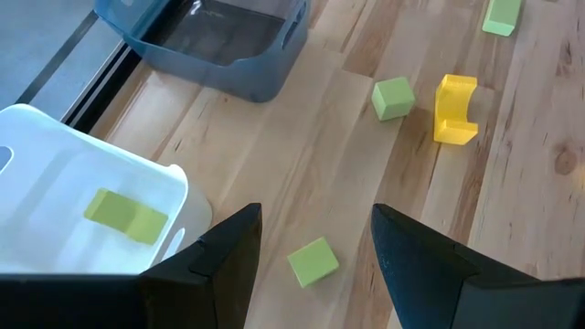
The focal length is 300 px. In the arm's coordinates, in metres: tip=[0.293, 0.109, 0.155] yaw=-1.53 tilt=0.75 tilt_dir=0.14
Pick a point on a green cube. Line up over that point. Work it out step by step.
Green cube: at (312, 261)
Going straight down, the gripper lands at: (324, 259)
Error right in the image ≈ -0.011 m
Error up in the image ≈ -0.002 m
Image right, in the arm's axes = (cos(yaw), sin(yaw)) = (cos(-1.53), sin(-1.53)) = (0.041, -0.999)
Image up, in the arm's axes = (-sin(yaw), cos(yaw)) = (0.999, 0.041)
Move = error right · image right + error up · image up = -0.011 · (0.041, -0.999) + (-0.002) · (0.999, 0.041) = (-0.002, 0.011) m
Goal = tip + move = (0.293, 0.109) + (-0.002, 0.011) = (0.291, 0.120) m
Length of the move = √((-0.002)² + 0.011²) = 0.011 m
Lined up to begin with (within 0.02 m)? 0.011 < 0.02, so yes
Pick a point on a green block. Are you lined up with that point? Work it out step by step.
Green block: at (127, 217)
Going straight down, the gripper lands at: (324, 259)
Error right in the image ≈ -0.184 m
Error up in the image ≈ 0.041 m
Image right, in the arm's axes = (cos(yaw), sin(yaw)) = (cos(-1.53), sin(-1.53)) = (0.041, -0.999)
Image up, in the arm's axes = (-sin(yaw), cos(yaw)) = (0.999, 0.041)
Move = error right · image right + error up · image up = -0.184 · (0.041, -0.999) + 0.041 · (0.999, 0.041) = (0.033, 0.185) m
Goal = tip + move = (0.293, 0.109) + (0.033, 0.185) = (0.326, 0.294) m
Length of the move = √(0.033² + 0.185²) = 0.188 m
Lined up (within 0.02 m)? 0.188 ≥ 0.02, so no
